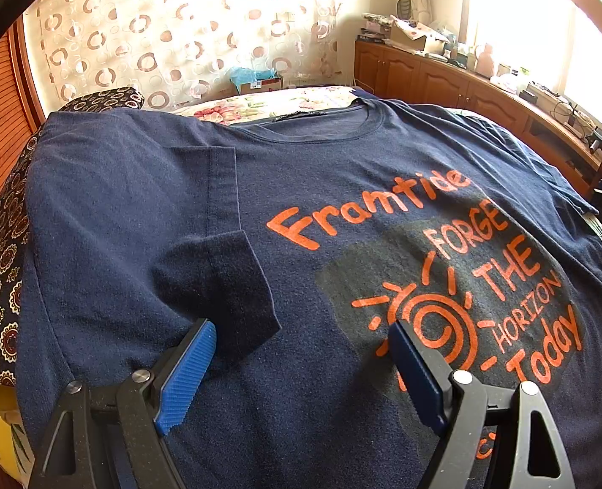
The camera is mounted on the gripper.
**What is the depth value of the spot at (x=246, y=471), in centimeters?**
Around 7.3 centimeters.

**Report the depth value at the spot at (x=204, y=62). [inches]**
55.4 inches, roughly.

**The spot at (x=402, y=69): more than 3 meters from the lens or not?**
no

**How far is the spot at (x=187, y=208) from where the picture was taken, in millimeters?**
It's 167 millimeters away.

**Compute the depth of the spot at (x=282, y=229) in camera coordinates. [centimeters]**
Maybe 15.9 centimeters.

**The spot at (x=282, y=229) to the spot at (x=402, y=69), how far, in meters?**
It's about 1.840 meters.

